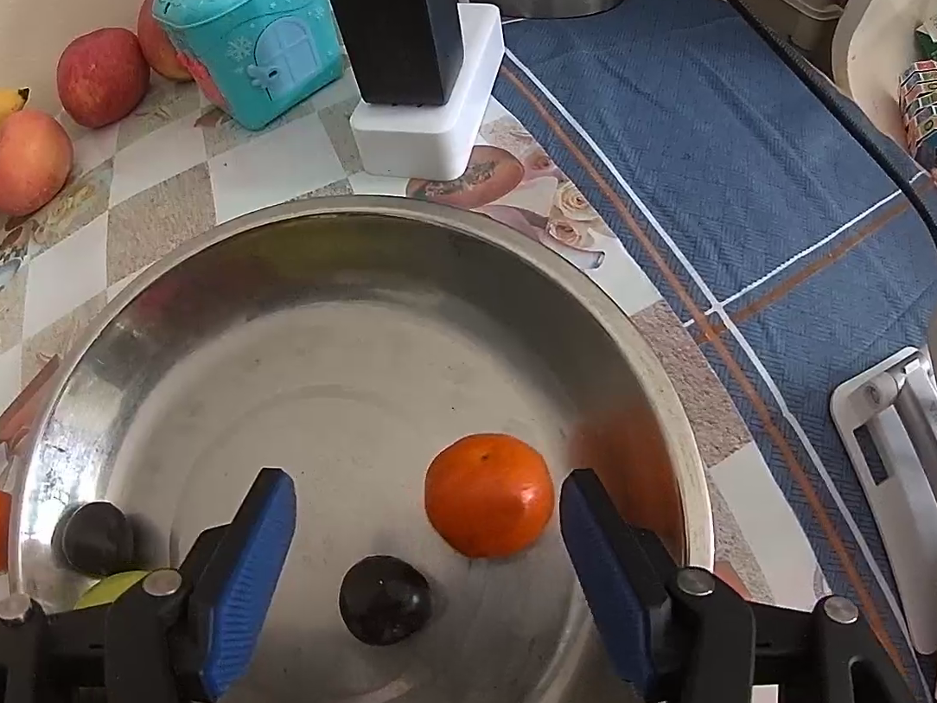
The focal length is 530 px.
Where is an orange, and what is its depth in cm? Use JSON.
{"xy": [491, 495], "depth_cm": 13.2}
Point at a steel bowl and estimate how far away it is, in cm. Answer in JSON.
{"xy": [332, 339], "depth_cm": 19.4}
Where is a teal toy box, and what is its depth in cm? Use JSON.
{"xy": [251, 23], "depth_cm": 21.1}
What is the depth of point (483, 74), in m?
0.230
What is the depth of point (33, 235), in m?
0.266
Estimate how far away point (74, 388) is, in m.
0.173
